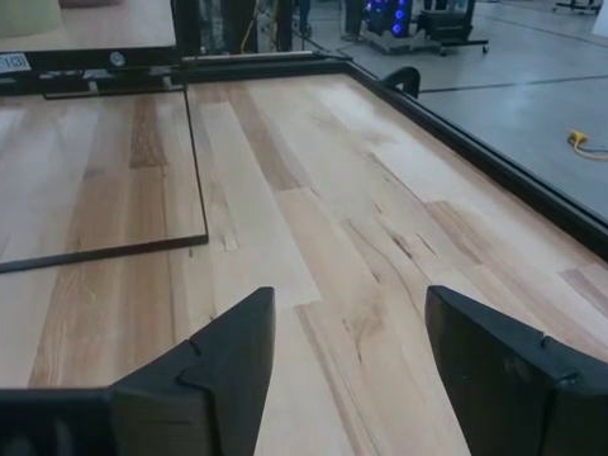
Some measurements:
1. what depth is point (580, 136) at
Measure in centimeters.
around 266 cm
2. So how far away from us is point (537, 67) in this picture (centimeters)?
around 394 cm
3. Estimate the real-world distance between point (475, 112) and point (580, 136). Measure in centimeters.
around 70 cm
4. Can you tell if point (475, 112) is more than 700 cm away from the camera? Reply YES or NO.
NO
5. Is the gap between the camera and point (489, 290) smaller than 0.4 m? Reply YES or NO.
YES
